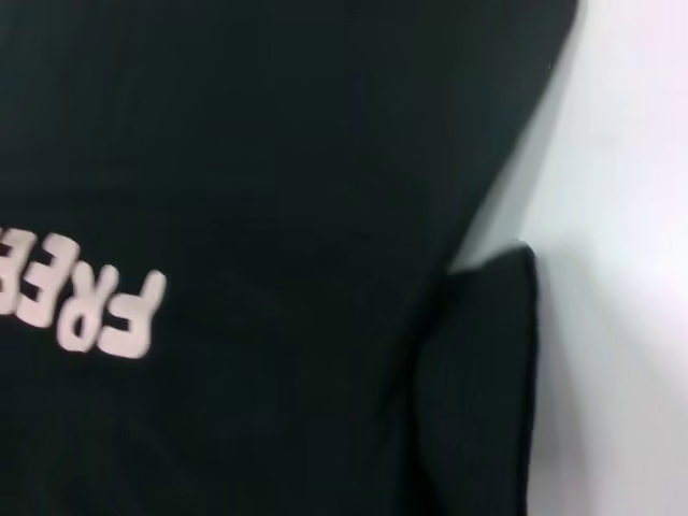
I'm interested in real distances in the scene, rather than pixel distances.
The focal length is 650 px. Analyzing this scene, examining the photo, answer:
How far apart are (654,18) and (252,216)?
19.4cm

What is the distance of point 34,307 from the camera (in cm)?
38.0

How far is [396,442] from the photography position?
25.1cm

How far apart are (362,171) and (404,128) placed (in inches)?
1.06

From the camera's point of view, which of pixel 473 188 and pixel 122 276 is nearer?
pixel 473 188

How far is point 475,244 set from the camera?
264mm

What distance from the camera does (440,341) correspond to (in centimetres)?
24.7

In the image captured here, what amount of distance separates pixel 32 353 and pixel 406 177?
0.237 meters

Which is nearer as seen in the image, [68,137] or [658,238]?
[658,238]

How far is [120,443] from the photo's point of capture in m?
0.317

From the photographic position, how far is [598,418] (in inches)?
8.73

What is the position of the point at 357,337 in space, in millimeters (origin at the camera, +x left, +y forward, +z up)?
(-3, 273, -33)

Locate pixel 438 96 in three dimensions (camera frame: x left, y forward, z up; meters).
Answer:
(-0.039, 0.291, 0.073)

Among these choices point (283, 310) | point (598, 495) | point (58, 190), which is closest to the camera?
point (598, 495)

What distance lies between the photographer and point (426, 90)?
29.4 cm

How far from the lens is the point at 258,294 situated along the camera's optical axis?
1.004 feet

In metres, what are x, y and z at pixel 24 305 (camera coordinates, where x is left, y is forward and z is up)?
(0.191, 0.385, -0.027)

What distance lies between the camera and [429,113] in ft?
0.950

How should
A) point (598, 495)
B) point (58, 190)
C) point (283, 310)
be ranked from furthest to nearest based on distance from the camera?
point (58, 190)
point (283, 310)
point (598, 495)

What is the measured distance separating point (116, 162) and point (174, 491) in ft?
0.645

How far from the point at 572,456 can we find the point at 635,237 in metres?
0.080

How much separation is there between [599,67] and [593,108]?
0.059ft

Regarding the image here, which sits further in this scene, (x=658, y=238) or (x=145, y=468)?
(x=145, y=468)
